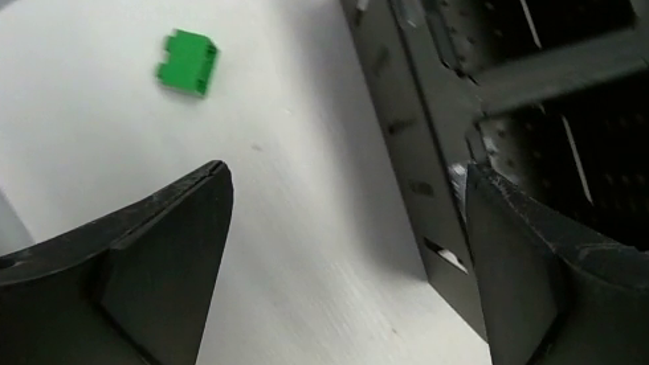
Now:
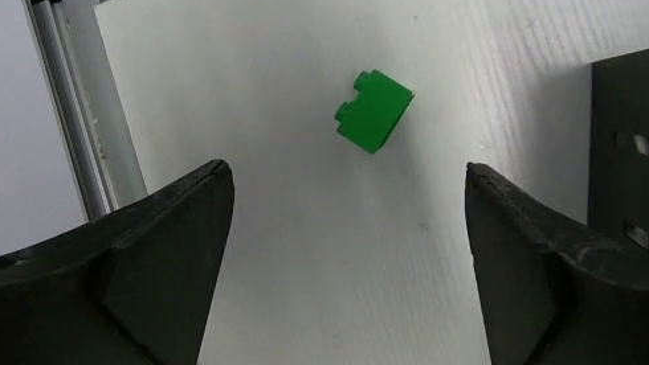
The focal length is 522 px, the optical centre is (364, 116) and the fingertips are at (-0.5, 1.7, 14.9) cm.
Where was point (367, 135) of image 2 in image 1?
[189, 86]
